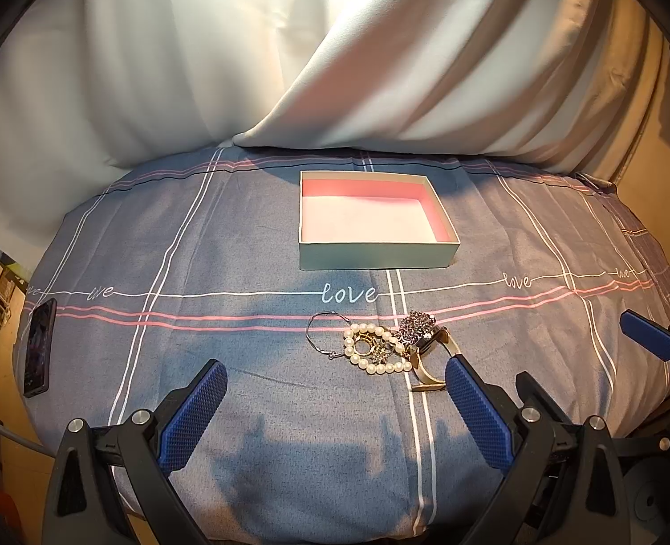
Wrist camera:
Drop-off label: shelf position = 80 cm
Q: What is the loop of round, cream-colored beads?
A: A pearl bracelet
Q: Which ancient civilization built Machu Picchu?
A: The Inca
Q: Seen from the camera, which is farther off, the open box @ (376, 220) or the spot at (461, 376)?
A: the open box @ (376, 220)
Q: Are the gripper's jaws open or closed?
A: The gripper's jaws are open.
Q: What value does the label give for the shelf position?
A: 80 cm
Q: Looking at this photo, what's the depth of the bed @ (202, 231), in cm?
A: 37.3 centimeters
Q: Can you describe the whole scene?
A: A robot's blue-padded grippers reach over a surface covered in blue-grey fabric with white and pink lines and cursive writing. A small pile of jewelry lies in front of an open, empty box with a pink interior. A dark phone rests on the left, and pale curtain-like fabric hangs behind.
